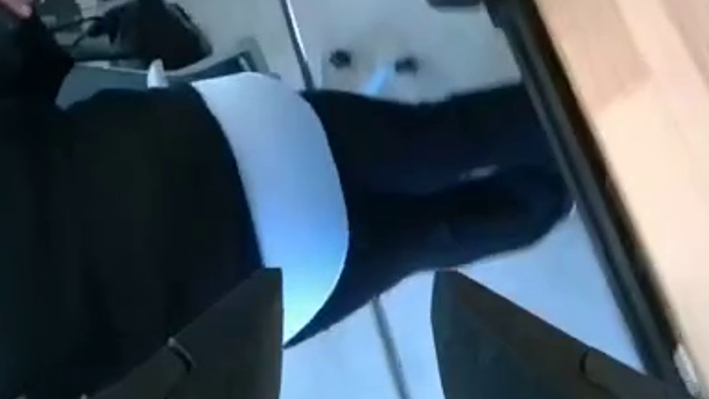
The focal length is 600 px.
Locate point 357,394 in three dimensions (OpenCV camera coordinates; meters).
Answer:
(0.006, 0.725, 2.247)

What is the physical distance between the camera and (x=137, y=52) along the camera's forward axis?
1.606m

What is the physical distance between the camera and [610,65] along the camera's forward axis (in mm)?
358

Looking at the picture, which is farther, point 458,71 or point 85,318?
point 458,71

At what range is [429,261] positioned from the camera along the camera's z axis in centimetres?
99.9

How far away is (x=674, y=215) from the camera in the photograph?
33.7 cm

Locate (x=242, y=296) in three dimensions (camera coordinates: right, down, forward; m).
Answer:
(-0.017, 0.015, 0.091)

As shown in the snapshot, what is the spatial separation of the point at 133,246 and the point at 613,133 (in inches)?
19.10

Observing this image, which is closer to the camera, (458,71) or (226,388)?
(226,388)

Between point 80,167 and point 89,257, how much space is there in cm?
10.2

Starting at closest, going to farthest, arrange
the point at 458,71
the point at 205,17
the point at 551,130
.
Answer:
the point at 551,130
the point at 458,71
the point at 205,17

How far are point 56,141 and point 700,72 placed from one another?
0.605 m

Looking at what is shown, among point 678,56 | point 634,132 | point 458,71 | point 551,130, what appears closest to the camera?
point 678,56

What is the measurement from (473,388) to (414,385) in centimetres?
193.0

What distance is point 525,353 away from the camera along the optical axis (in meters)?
0.074

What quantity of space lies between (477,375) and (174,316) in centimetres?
61.4

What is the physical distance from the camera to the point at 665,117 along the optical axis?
0.333m

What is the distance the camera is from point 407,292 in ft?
6.264

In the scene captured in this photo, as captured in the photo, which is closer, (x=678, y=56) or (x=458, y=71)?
(x=678, y=56)

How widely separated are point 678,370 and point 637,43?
0.604 feet

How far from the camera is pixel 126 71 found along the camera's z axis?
1.507m

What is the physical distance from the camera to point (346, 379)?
2303 mm

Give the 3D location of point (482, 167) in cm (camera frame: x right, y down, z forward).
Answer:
(22.0, -5.7, 106.4)
